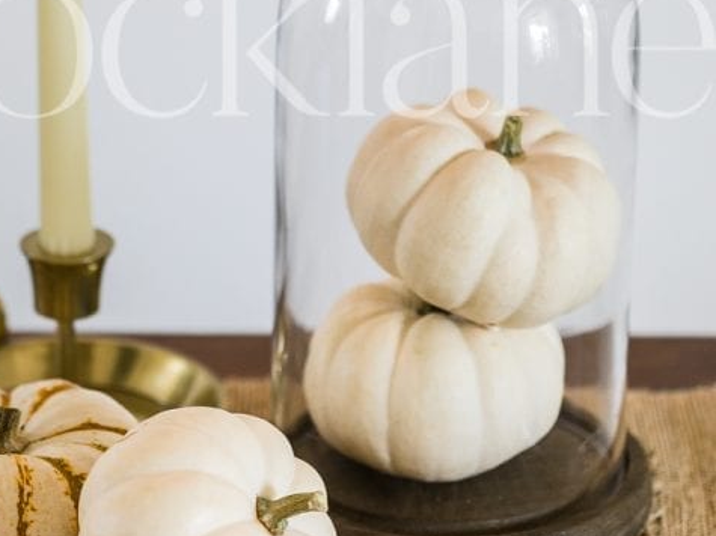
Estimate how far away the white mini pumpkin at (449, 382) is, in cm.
116.1
